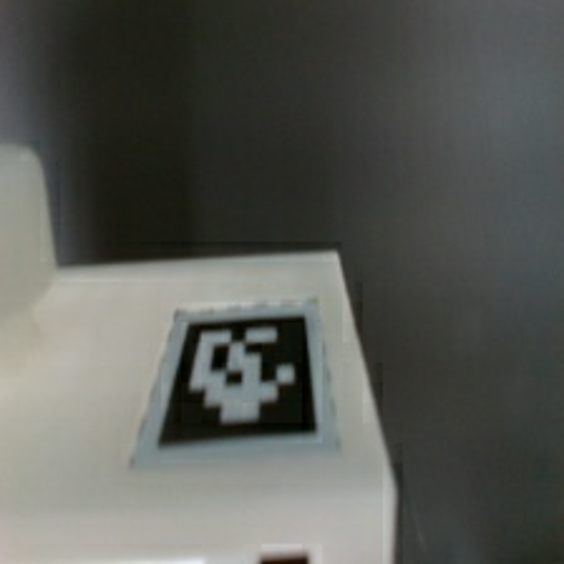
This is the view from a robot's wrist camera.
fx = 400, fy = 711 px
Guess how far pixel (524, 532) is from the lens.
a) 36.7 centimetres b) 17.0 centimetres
b
